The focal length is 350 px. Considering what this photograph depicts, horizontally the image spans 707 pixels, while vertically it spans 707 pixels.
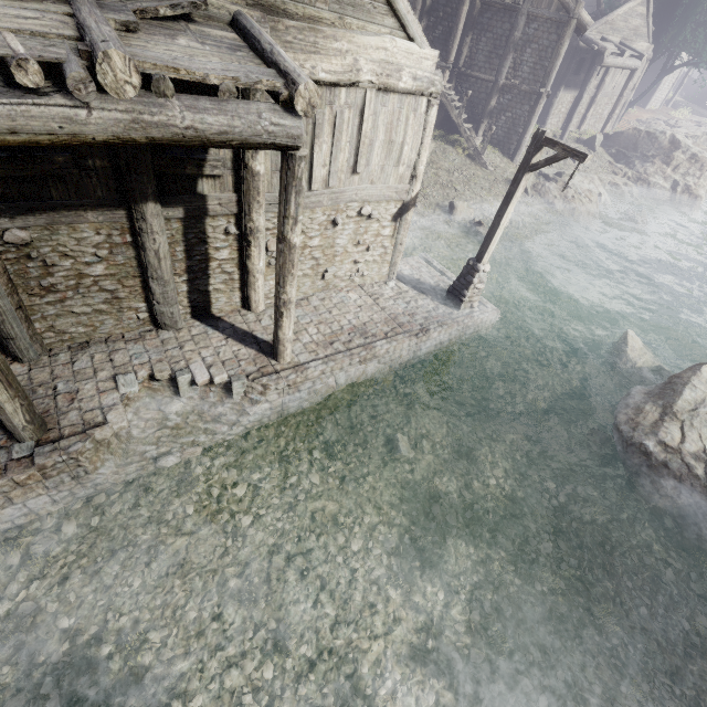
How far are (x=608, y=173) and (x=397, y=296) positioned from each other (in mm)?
23751

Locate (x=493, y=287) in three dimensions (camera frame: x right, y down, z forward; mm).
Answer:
(5590, -2629, 14141)

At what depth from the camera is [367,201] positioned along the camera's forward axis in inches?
377

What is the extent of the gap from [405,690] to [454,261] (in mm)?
13422

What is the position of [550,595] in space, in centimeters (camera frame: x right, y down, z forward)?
(384, 472, 689)

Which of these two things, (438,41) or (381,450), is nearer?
(381,450)

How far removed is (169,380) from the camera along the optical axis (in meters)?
7.65

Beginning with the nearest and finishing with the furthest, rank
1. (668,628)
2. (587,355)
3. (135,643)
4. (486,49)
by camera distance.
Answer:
(135,643)
(668,628)
(587,355)
(486,49)

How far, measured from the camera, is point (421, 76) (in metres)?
7.98

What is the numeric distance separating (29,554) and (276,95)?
837 cm

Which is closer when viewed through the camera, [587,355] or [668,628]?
[668,628]

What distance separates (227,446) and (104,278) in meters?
4.28

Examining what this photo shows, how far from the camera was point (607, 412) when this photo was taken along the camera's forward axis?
10648 mm

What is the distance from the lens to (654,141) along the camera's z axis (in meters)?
24.8

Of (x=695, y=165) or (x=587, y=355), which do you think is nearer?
(x=587, y=355)

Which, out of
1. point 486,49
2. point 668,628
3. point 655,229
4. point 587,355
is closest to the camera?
point 668,628

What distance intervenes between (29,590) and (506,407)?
10.8 meters

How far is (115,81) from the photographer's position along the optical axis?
3.83 meters

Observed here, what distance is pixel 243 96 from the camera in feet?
20.5

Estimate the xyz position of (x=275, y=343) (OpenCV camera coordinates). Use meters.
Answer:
(-1.76, -0.24, 8.00)

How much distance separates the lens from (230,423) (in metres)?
7.95

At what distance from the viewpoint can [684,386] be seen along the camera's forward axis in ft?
31.5

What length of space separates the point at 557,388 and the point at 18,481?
42.4ft
